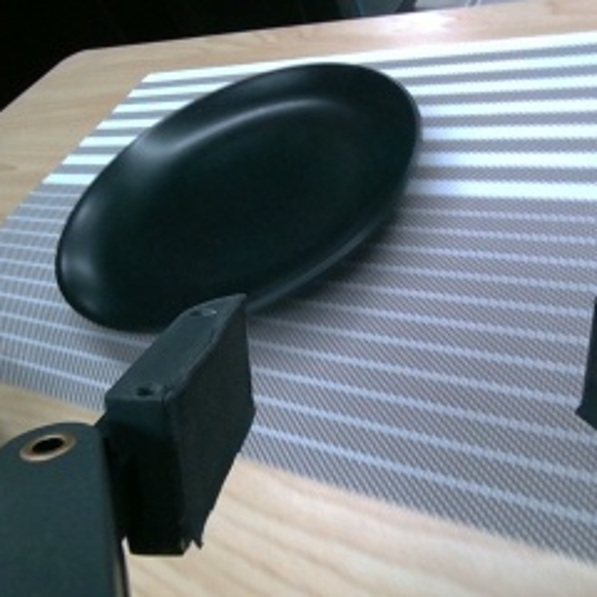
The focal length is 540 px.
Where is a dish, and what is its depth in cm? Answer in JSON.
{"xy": [252, 187], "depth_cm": 31.6}
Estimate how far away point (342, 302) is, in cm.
24.9
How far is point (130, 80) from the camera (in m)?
0.498
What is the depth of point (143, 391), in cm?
6.9
